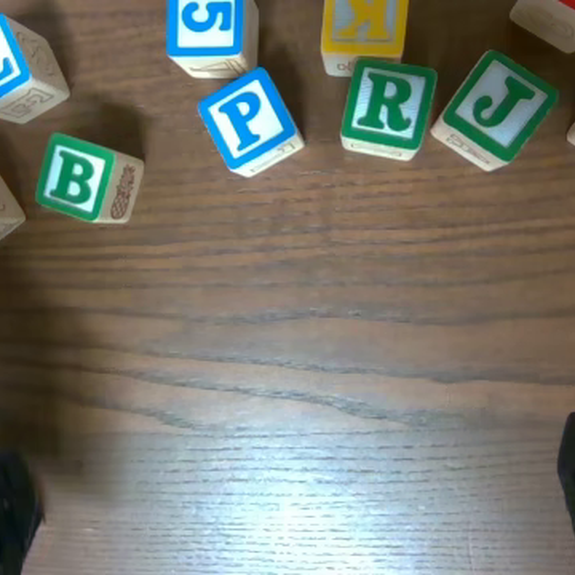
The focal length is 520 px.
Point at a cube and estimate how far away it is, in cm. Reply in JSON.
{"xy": [502, 103], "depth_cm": 18.2}
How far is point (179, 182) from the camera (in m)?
0.235
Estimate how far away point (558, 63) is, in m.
0.205
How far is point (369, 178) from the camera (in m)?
0.222
